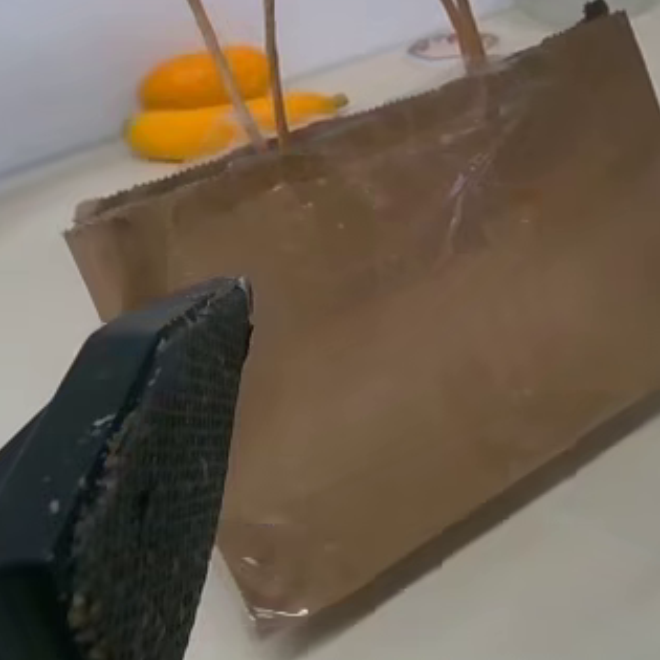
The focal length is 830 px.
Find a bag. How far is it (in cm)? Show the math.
Location: (476, 258)
Opposite edges: (343, 120), (491, 501)
Apparent span = sqrt((491 - 343)**2 + (501 - 120)**2) = 409 px
True span ~ 12.9 cm
Distance = focal length * true span / apparent span = 830 * 12.9 / 409 = 26.2 cm
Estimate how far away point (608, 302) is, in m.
0.284
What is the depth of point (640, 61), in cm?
29.2
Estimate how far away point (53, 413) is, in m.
0.068
